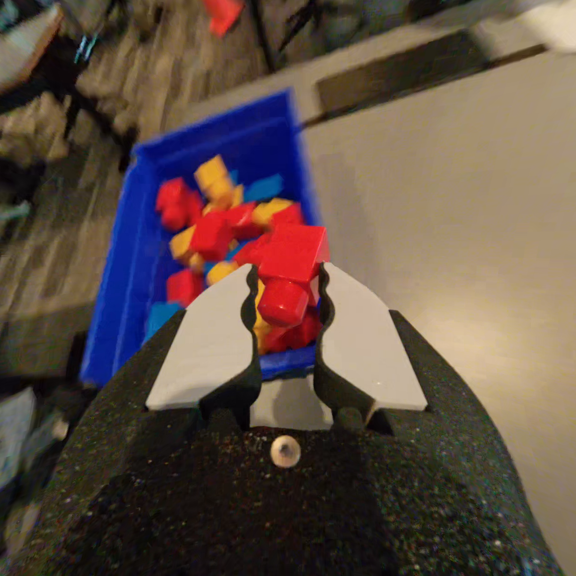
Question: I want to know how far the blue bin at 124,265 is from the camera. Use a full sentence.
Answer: The blue bin at 124,265 appears at a camera distance of 26.1 centimeters.

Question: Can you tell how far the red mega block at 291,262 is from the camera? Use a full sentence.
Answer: In this image, the depth of the red mega block at 291,262 is roughly 13.4 centimeters.

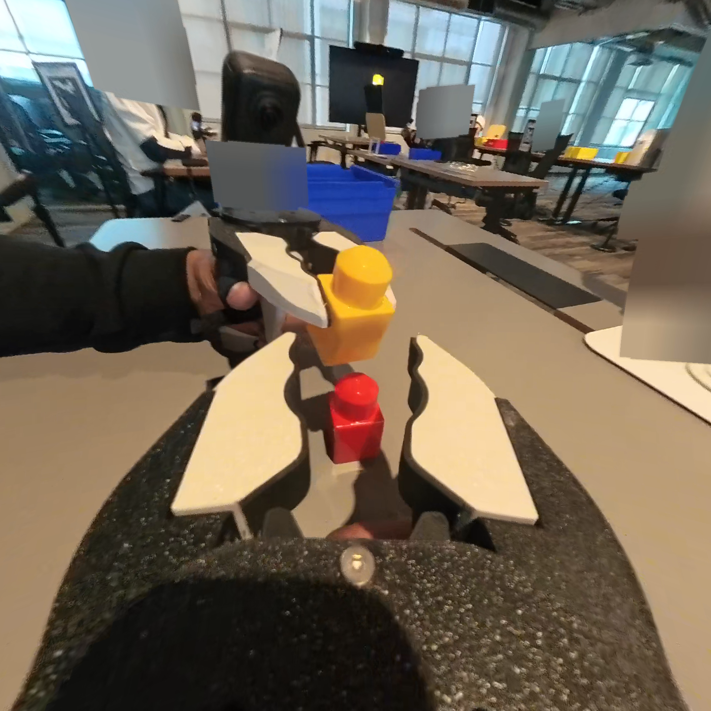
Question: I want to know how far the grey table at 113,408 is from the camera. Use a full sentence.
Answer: The grey table at 113,408 appears at a camera distance of 22.4 centimeters.

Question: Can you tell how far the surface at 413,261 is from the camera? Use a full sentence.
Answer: In this image, the depth of the surface at 413,261 is roughly 50.0 centimeters.

